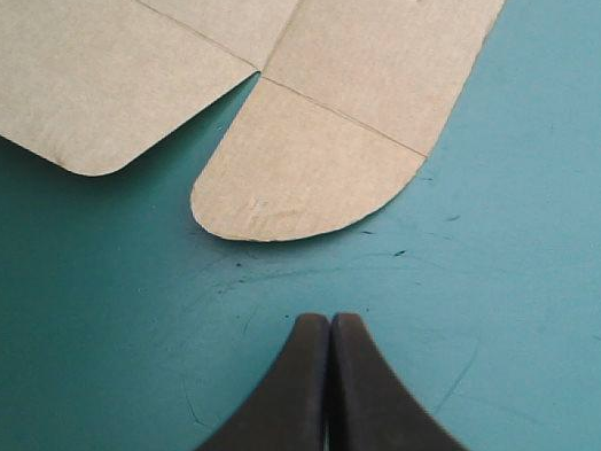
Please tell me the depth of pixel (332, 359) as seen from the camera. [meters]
0.101 m
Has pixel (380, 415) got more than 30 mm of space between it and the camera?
yes
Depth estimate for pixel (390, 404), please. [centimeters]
8.5 cm
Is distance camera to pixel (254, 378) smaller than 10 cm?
no
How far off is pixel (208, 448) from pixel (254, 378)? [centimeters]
10.9 cm
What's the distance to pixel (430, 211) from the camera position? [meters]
0.193 m
